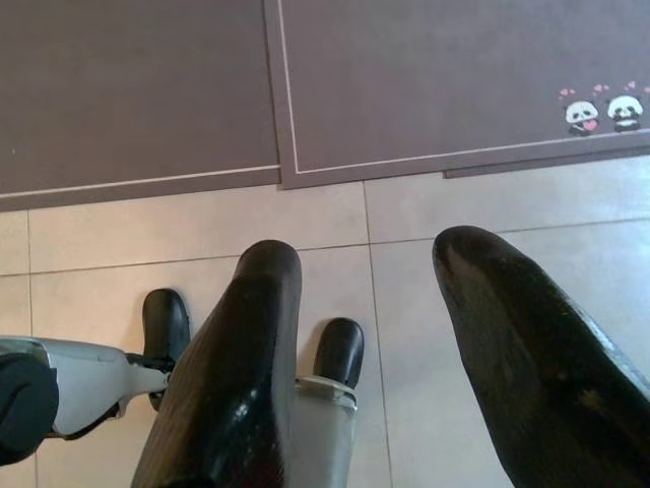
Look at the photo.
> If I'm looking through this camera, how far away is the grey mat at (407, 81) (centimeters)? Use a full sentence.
From the lens, the grey mat at (407, 81) is about 61.6 centimeters away.
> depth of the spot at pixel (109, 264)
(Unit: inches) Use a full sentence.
The estimated depth of the spot at pixel (109, 264) from the camera is 25.9 inches.
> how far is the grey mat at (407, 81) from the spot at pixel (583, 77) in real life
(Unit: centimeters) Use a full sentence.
In the real scene, the spot at pixel (583, 77) and the grey mat at (407, 81) are separated by 25.8 centimeters, point to point.
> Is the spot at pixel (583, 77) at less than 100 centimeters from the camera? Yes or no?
Yes.
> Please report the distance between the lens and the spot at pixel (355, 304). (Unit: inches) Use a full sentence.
The z-distance from the camera to the spot at pixel (355, 304) is 24.8 inches.
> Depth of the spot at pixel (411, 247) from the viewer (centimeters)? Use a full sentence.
The estimated depth of the spot at pixel (411, 247) from the camera is 62.8 centimeters.
